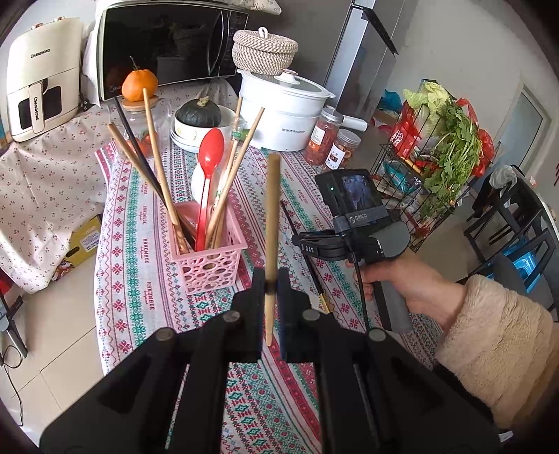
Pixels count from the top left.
Prompt: For the log: distance between pixel x=114, y=199 and pixel x=283, y=96 (cm)? A rough figure will do.
Response: 39

Prompt: For the log: distance between pixel x=324, y=342 and pixel x=91, y=225 (cm)? A rough figure will do.
Response: 67

Prompt: For the log: distance between pixel x=261, y=146 and pixel x=290, y=72 (cm)? A rough figure will do.
Response: 21

Prompt: From this vantage point, how far off is pixel x=324, y=342 (cm)? A rough figure will do.
Response: 6

Prompt: From the camera, how far is pixel x=91, y=225 (cm)? A rough figure will do.
Response: 46

Prompt: distance camera pixel x=114, y=199
Measure in cm. A rough figure will do.
Response: 31

Prompt: Does the gap between the lens and pixel x=261, y=146 exceed 34 cm? (yes/no)
Response: Yes.

Prompt: So how far away from us is pixel x=283, y=96 in this picture (cm)? A rough figure will do.
Response: 40

